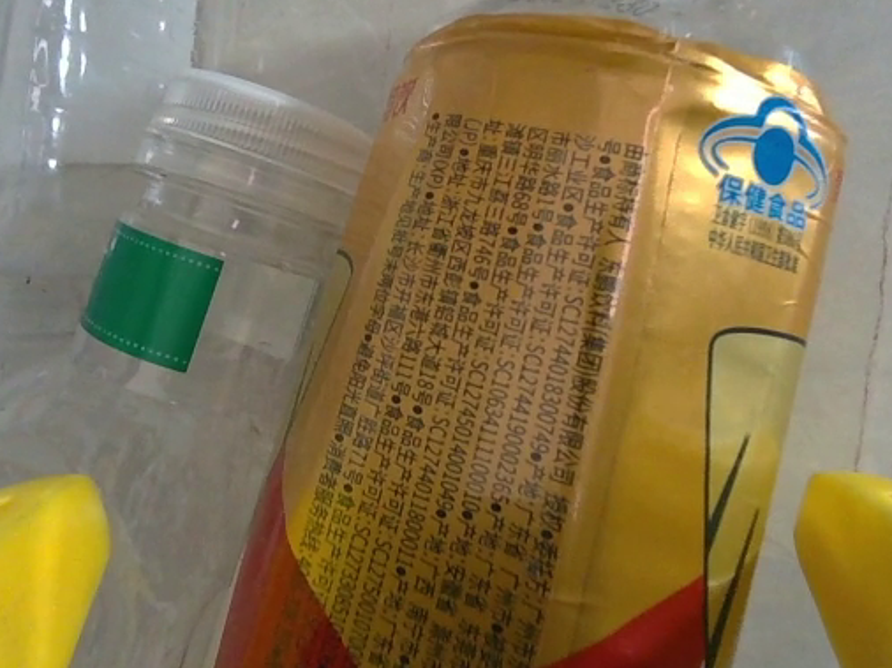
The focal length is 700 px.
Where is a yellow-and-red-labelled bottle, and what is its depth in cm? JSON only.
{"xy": [596, 319], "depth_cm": 7.2}
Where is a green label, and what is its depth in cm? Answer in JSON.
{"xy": [156, 302], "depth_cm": 10.7}
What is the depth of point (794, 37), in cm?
13.0
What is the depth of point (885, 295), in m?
0.121
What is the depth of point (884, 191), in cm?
12.3
